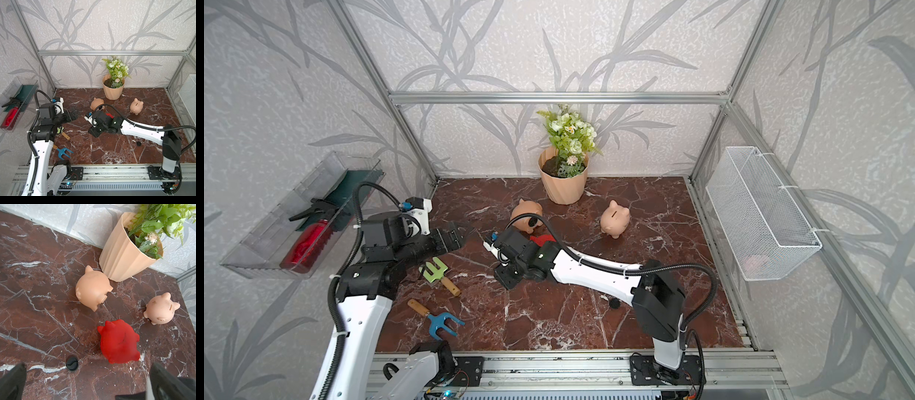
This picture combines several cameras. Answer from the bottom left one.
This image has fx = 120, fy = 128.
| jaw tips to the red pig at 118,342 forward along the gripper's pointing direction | 0.185 m |
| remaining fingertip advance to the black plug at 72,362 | 0.171 m |
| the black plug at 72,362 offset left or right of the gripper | 0.041 m left |
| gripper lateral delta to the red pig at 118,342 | 0.086 m right |
